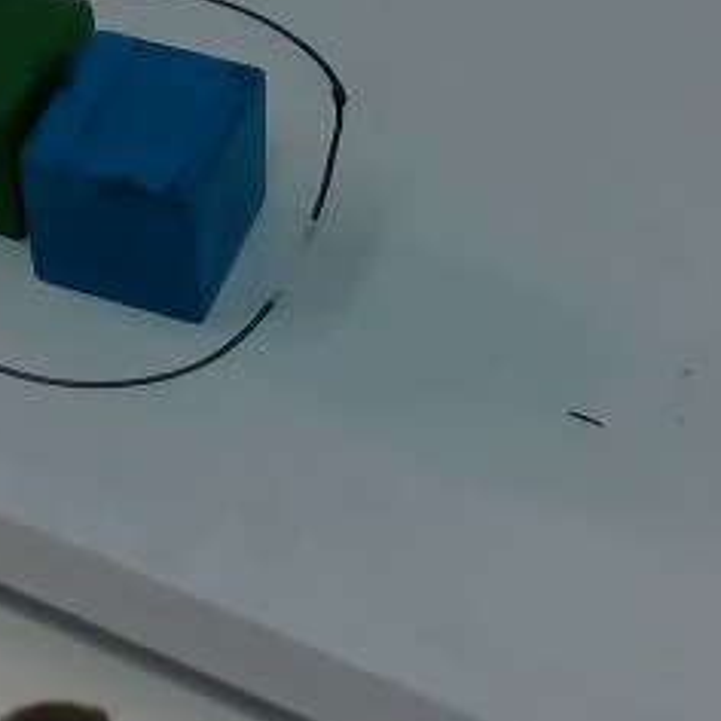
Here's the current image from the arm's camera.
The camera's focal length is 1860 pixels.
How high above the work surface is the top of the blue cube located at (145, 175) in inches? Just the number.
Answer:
2.2
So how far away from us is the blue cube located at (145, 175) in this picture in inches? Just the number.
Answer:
17.8
